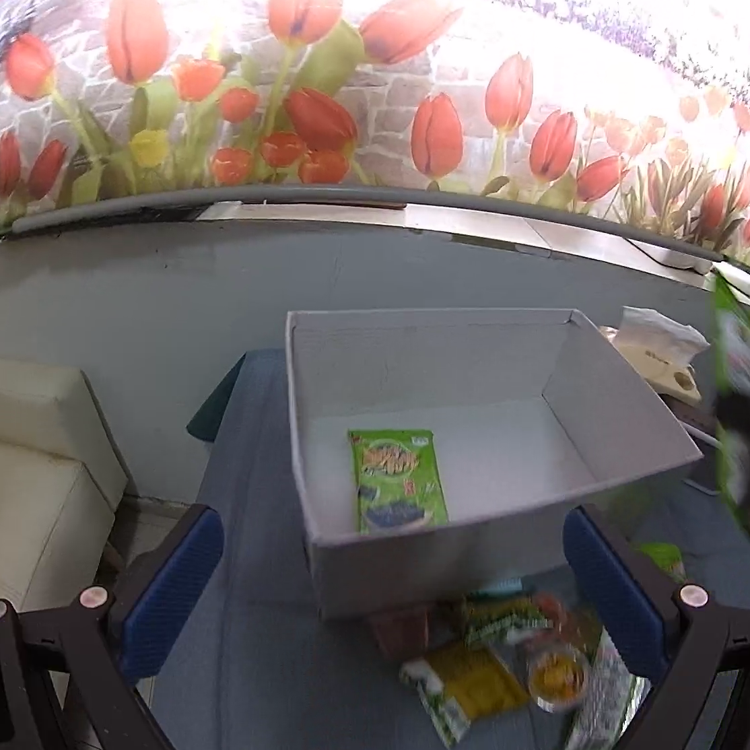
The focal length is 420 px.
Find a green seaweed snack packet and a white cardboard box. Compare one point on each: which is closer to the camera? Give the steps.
Green seaweed snack packet: pixel (397, 479), depth ≈ 33.6 cm
White cardboard box: pixel (543, 421), depth ≈ 43.3 cm
Depths: 33.6 < 43.3
Answer: green seaweed snack packet
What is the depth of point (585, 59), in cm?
33.2
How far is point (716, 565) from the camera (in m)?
0.300
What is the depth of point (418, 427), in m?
0.403
